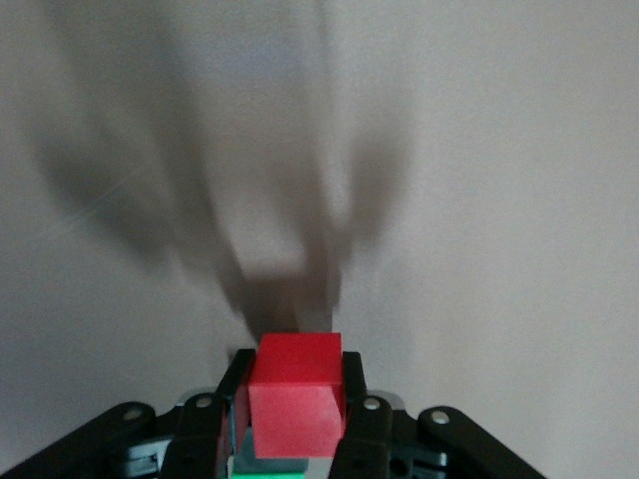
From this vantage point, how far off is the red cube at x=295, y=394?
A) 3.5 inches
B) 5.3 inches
B
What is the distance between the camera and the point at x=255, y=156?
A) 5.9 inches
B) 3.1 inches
A
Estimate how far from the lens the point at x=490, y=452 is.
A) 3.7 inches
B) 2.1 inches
A
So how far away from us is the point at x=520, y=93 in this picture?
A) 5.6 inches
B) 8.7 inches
A
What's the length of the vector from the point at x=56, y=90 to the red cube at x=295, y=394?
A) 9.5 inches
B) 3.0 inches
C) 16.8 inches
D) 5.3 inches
D
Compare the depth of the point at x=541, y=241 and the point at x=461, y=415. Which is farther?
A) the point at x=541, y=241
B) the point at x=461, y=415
A
